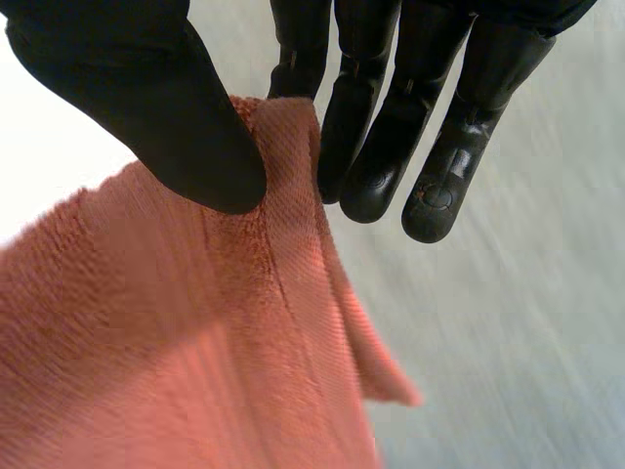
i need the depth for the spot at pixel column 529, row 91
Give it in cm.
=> Looks like 51.9cm.
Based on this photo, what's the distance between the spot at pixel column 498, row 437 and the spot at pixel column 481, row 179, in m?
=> Just about 0.370m.
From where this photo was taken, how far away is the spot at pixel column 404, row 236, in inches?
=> About 22.7in.
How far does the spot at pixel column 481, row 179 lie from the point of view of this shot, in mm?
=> Estimated at 541mm.
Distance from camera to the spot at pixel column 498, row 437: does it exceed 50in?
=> Nope
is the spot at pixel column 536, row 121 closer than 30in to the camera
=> Yep
